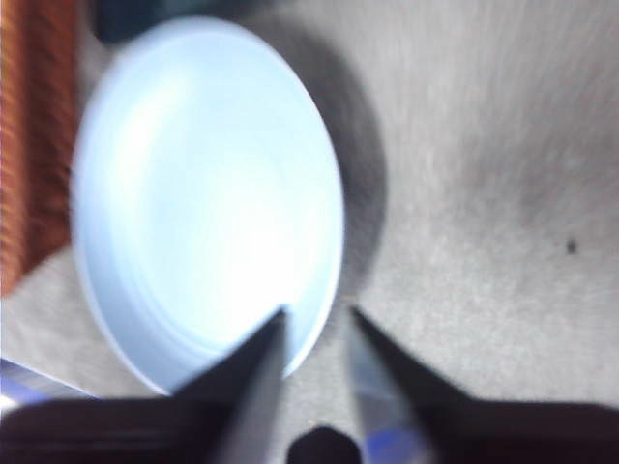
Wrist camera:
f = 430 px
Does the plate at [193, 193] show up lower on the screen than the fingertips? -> No.
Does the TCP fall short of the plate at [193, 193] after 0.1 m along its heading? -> yes
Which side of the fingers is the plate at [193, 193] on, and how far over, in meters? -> Approximately 0.073 m to the left.
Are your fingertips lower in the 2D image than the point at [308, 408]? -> No.
